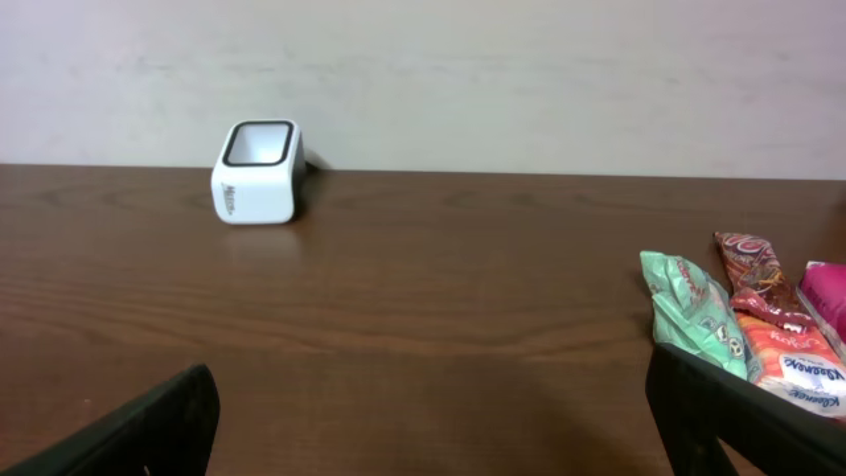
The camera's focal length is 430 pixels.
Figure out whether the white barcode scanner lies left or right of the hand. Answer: Left.
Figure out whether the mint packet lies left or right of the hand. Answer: Right.
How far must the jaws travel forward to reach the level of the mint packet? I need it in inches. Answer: Around 6.8 in.
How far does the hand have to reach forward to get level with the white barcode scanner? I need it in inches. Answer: Around 14.5 in.
